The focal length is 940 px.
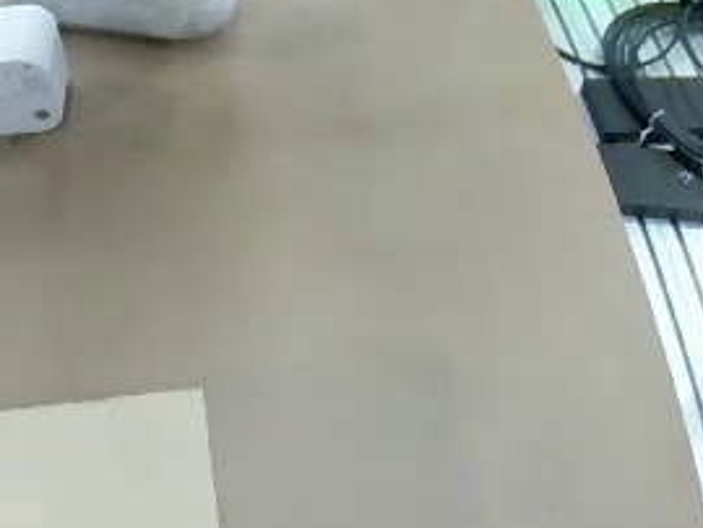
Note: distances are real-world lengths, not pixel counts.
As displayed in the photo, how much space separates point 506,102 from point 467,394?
20.7 centimetres

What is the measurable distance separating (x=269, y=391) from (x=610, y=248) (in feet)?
0.73

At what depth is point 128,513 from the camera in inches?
13.04

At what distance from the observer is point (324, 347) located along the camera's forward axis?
0.50 meters

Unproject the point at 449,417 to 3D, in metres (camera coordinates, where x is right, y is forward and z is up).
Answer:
(0.052, 0.486, -0.079)

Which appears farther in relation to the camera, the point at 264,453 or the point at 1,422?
the point at 264,453

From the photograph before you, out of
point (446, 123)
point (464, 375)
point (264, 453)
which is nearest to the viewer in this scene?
point (264, 453)

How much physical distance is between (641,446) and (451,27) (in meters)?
0.31

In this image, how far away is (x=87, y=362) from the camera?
0.49m

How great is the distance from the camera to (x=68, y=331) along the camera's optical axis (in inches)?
19.51

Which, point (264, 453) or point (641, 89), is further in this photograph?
point (641, 89)

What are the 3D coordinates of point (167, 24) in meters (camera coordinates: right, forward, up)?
(-0.115, 0.592, 0.157)

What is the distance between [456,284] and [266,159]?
137 millimetres

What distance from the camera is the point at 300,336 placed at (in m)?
0.51

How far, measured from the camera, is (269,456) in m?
0.47

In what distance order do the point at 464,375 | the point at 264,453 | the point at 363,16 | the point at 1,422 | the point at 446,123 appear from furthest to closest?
the point at 363,16 > the point at 446,123 > the point at 464,375 > the point at 264,453 > the point at 1,422

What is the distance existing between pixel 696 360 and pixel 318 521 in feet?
1.20

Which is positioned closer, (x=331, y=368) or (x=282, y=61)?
(x=331, y=368)

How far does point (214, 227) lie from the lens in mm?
538

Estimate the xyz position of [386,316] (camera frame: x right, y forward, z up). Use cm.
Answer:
(2.0, 51.5, -2.8)

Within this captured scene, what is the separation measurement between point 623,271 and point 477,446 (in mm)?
145

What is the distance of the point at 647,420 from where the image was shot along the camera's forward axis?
0.49 m

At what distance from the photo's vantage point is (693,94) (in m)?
0.80
